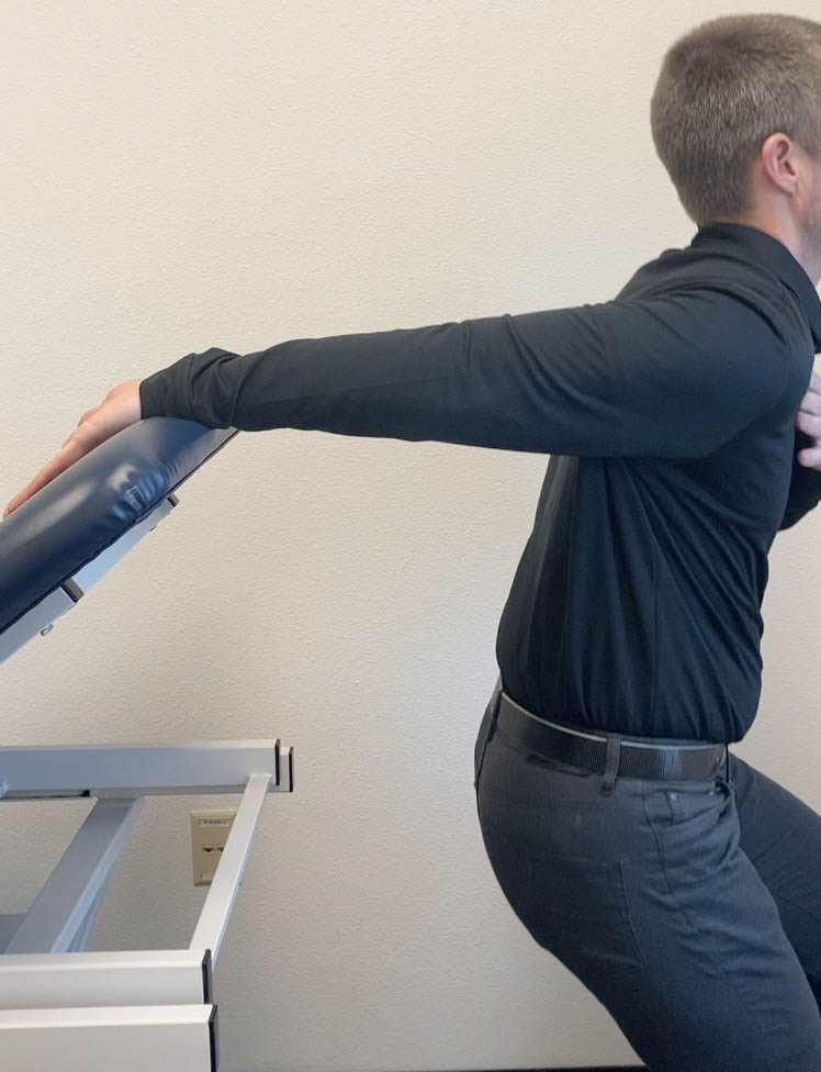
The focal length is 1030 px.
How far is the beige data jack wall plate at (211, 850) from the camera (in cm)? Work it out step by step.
Edge pixels: (207, 809), (207, 886)
Actual span ≈ 12.1 cm
Span in pixels = 886 - 809 = 77 px
Depth = focal length × actual span / span in pixels = 1030 × 12.1 / 77 = 161.9 cm
